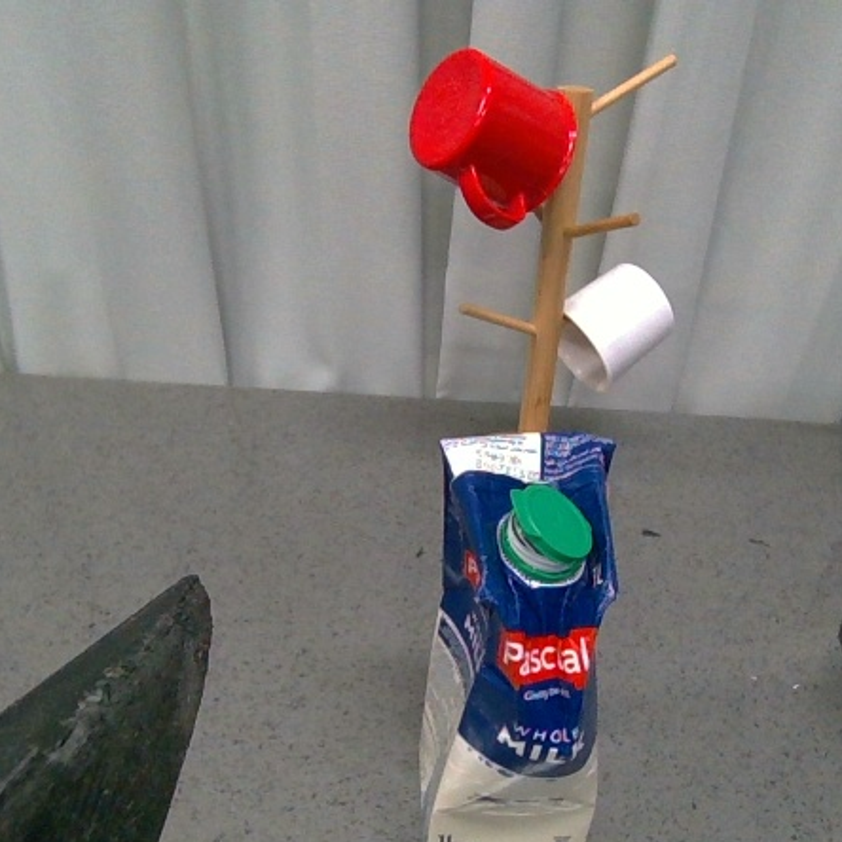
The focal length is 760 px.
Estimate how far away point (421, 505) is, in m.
0.577
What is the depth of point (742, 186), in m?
0.609
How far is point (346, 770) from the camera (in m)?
0.386
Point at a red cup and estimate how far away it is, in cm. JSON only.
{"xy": [499, 133], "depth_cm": 40.3}
